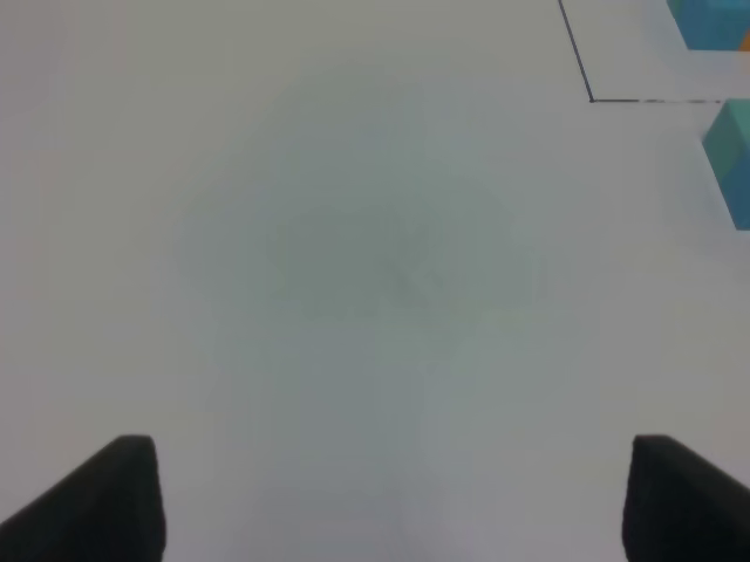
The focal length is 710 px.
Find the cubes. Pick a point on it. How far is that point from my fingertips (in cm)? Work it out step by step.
Where the fingertips would meet: pixel (401, 458), depth ≈ 12.4 cm
Cubes: pixel (733, 158), depth ≈ 47.6 cm
Forward = object depth − fingertip depth = 47.6 − 12.4 = 35.2 cm
Right of the fingertips ≈ 23.0 cm
Down from the fingertips ≈ -11.4 cm
Total distance = √(forward² + right² + down²) = √(35.2² + 23.0² + (-11.4)²) = 43.6 cm
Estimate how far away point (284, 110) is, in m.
0.495
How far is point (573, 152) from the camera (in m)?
0.491
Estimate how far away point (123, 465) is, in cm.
10.7
